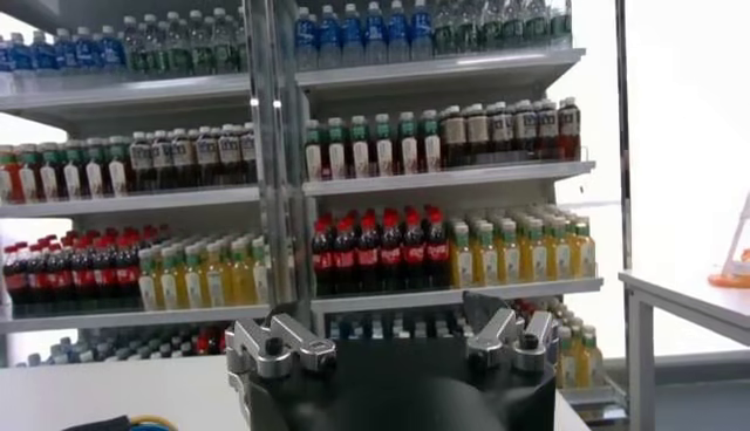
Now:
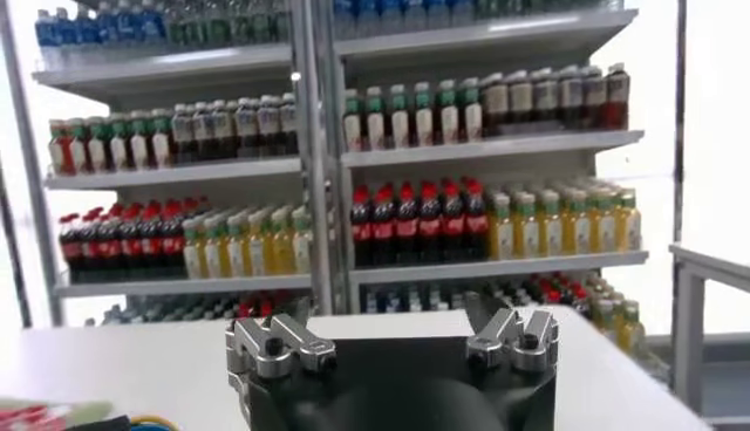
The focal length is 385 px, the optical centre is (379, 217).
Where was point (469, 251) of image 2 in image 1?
[430, 279]
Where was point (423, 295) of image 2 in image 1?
[386, 324]
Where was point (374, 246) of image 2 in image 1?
[335, 275]
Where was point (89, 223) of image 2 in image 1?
[38, 252]
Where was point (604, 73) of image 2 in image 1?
[557, 106]
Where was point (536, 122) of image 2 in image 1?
[493, 153]
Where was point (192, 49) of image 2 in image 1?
[153, 77]
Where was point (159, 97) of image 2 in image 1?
[118, 124]
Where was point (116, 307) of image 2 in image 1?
[65, 340]
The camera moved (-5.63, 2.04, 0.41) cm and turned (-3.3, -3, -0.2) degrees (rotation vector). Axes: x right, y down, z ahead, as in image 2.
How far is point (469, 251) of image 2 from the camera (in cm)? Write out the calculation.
Match in image 1: (430, 279)
Lens distortion: small
With the camera's turn undone = (430, 279) rotated by (3.3, 3, 0.2) degrees = (450, 257)
Disparity in x = 450 - 469 = -19 px
Pixels from centre = 450 - 379 = 71 px
Depth = (focal length * move right - pixels from centre * move ahead) / disparity = (385 * (-5.63) - 71 * 0.41) / (-19) = (-2167.55 - 29.11) / (-19) = -2196.66 / (-19) = 115.6 cm
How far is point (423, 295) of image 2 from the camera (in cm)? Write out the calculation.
Match in image 1: (386, 324)
Lens distortion: small
With the camera's turn undone = (386, 324) rotated by (3.3, 3, 0.2) degrees = (406, 301)
Disparity in x = 406 - 423 = -17 px
Pixels from centre = 406 - 379 = 27 px
Depth = (focal length * move right - pixels from centre * move ahead) / disparity = (385 * (-5.63) - 27 * 0.41) / (-17) = (-2167.55 - 11.07) / (-17) = -2178.62 / (-17) = 128.2 cm
